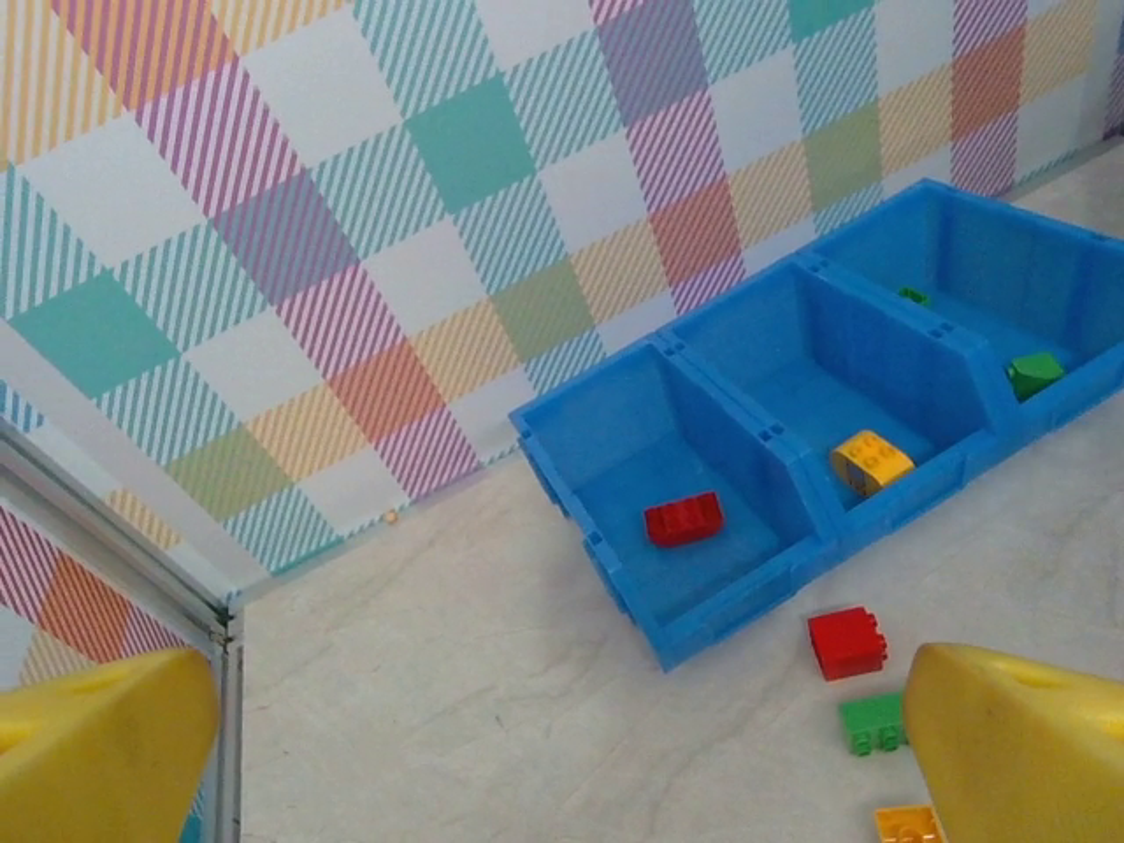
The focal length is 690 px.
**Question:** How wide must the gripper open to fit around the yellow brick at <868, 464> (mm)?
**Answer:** 49 millimeters

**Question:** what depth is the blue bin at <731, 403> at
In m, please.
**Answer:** 0.528 meters

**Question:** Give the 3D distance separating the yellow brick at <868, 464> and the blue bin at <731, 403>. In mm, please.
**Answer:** 117 millimeters

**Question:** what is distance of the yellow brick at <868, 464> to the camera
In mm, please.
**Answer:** 530 millimeters

